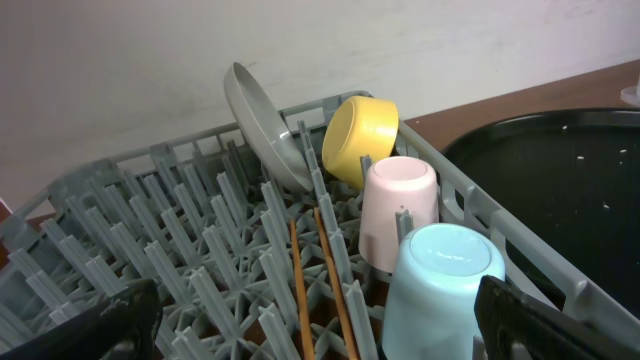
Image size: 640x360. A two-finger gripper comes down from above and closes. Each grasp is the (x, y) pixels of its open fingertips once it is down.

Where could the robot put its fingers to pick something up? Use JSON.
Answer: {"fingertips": [[199, 268], [241, 241]]}

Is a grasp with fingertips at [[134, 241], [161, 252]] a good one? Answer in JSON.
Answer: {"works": false, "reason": "misses"}

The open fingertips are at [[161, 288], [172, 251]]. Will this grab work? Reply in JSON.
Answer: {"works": true}

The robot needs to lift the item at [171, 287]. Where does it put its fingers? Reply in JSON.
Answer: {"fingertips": [[144, 281], [186, 258]]}

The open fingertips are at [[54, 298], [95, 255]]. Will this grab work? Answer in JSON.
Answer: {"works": false, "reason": "misses"}

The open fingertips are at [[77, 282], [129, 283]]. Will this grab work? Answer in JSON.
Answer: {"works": true}

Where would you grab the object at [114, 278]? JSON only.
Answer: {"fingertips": [[87, 297], [123, 270]]}

